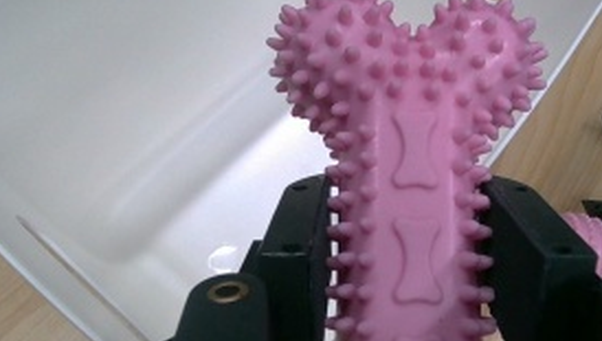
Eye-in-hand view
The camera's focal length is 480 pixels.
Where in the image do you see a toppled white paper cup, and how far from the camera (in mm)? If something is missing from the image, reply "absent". absent
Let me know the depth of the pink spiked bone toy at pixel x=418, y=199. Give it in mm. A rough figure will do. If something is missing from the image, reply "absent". ~84mm
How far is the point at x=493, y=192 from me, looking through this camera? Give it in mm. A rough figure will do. ~90mm
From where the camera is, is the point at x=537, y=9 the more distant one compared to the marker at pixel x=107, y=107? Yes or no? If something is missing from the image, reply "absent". absent
